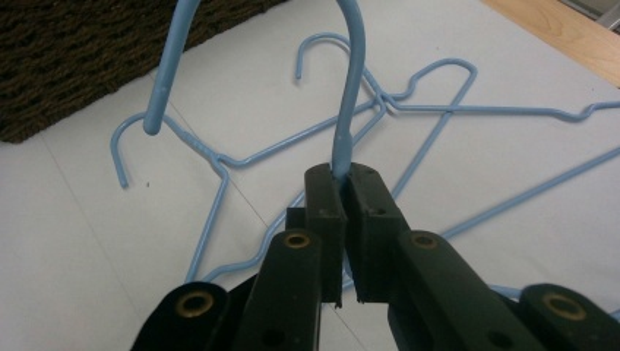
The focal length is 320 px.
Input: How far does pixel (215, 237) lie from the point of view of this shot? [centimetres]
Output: about 20.8 cm
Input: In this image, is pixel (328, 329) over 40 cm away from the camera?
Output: no
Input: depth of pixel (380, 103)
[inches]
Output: about 9.9 in
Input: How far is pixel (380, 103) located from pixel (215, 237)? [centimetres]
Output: about 16.0 cm
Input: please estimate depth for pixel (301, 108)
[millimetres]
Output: about 253 mm
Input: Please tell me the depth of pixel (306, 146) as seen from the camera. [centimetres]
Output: about 23.8 cm
